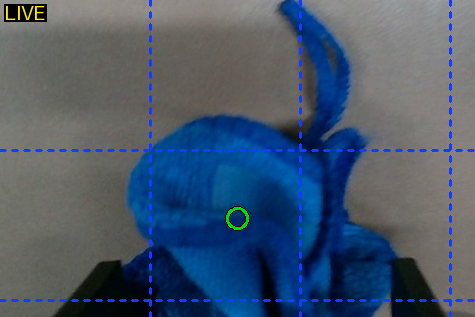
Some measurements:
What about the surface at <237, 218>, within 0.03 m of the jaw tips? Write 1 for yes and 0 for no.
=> 0
